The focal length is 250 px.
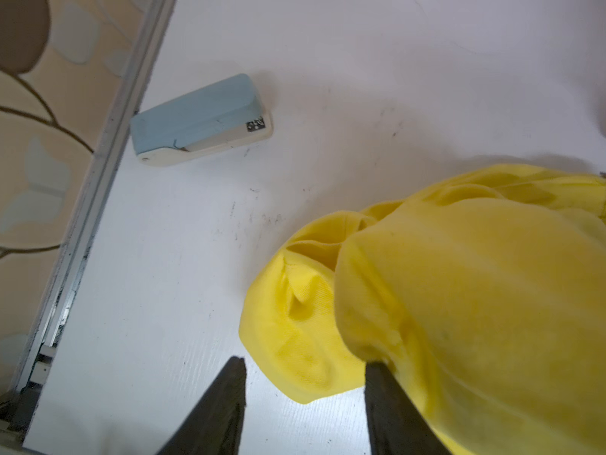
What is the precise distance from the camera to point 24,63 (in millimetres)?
257

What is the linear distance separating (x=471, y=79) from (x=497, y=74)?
0.111 feet

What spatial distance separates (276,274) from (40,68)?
0.330 m

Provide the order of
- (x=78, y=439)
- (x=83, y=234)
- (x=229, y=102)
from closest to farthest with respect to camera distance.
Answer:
(x=229, y=102) → (x=78, y=439) → (x=83, y=234)

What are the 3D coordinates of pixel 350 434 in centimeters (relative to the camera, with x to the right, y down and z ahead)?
(5.0, 20.6, 27.1)

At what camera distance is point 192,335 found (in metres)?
0.285

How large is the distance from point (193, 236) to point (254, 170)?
0.101 m

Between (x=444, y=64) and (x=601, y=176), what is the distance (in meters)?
0.218

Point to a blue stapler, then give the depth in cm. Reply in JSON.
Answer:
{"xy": [199, 118], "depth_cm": 25.2}

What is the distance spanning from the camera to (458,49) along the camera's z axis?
31.7 cm

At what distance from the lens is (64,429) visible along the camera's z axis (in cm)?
27.7

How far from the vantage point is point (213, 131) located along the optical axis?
270 millimetres

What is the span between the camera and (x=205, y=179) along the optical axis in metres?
0.304

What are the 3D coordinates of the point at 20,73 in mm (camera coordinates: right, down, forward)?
(-282, -144, 256)

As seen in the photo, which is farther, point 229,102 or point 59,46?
point 59,46

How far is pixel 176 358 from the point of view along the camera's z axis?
283 mm

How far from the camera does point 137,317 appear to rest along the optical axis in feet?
0.946

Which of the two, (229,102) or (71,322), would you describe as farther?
(71,322)
